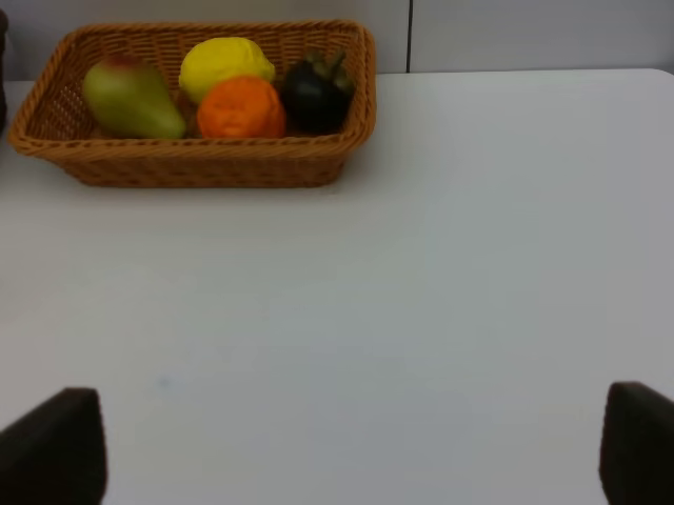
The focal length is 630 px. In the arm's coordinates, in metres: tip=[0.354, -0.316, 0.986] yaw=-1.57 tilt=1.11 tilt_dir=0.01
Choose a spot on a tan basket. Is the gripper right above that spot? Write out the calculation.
Tan basket: at (190, 162)
Where the gripper would land: below the picture
Offset right in the picture ≈ -0.126 m
Offset up in the picture ≈ 0.344 m
Picture right, in the arm's axes = (cos(yaw), sin(yaw)) = (cos(-1.57), sin(-1.57)) = (0.001, -1.000)
Picture up, in the arm's axes = (-sin(yaw), cos(yaw)) = (1.000, 0.001)
Move = offset right × picture right + offset up × picture up = -0.126 × (0.001, -1.000) + 0.344 × (1.000, 0.001) = (0.344, 0.126) m
New position = tip + move = (0.354, -0.316) + (0.344, 0.126) = (0.698, -0.190) m
Length of the move = √(0.344² + 0.126²) = 0.366 m
Lined up (within 0.02 m)? 0.366 ≥ 0.02, so no
